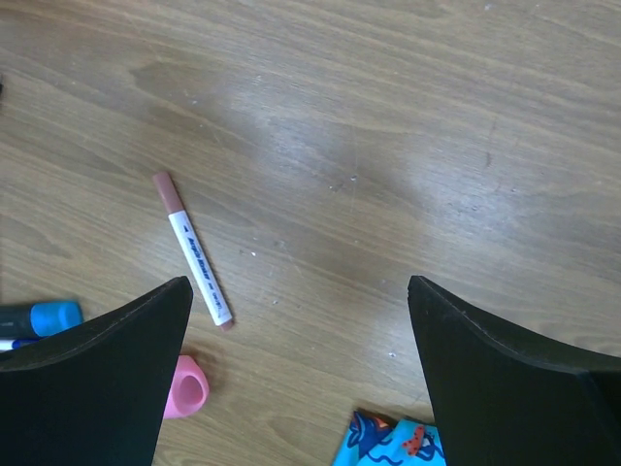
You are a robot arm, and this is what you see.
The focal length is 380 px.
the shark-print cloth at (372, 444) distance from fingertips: 16.6 cm
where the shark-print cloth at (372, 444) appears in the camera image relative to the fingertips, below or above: below
